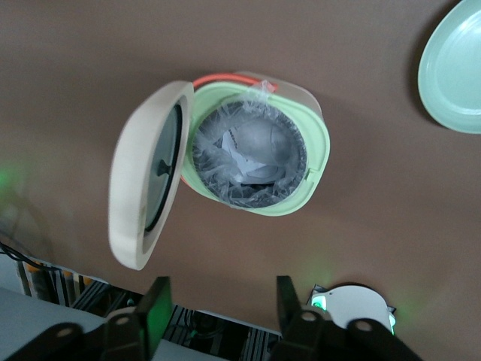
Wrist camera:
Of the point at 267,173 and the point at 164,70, the point at 267,173 is higher.
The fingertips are 38.8 cm off the tabletop.
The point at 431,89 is 1.6 cm above the tabletop.
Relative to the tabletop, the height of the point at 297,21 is 0.0 cm.
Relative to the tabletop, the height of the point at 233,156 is 16.6 cm.
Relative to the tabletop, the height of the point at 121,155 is 31.1 cm.
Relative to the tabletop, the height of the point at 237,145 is 16.6 cm.
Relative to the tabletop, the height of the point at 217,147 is 16.8 cm.
